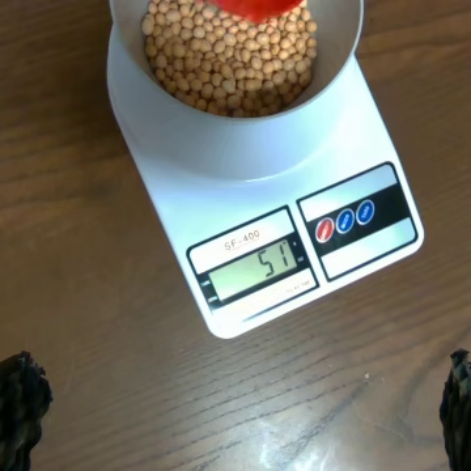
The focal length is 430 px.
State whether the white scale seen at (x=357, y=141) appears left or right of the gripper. Right.
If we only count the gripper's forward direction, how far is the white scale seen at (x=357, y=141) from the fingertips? Around 19.4 centimeters.
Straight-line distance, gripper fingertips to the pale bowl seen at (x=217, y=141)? Around 14.8 centimeters.
